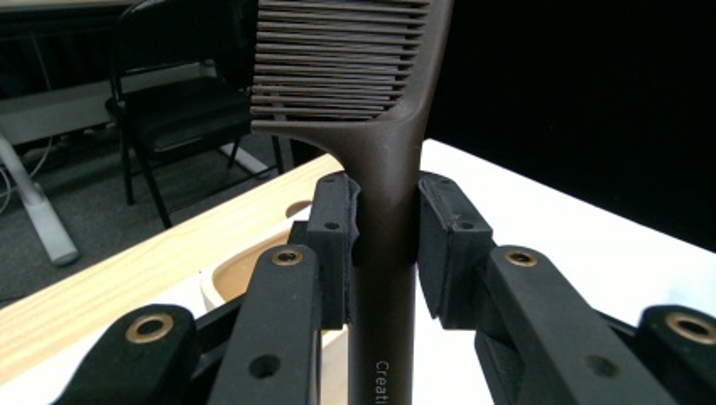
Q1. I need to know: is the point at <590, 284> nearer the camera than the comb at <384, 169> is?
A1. no

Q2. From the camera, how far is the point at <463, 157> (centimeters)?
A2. 55.0 cm

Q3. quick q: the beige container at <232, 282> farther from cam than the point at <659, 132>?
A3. no

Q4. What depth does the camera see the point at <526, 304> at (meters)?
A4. 0.060 m

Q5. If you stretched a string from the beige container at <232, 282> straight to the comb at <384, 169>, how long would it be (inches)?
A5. 6.2 in

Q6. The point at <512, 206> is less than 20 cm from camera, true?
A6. no

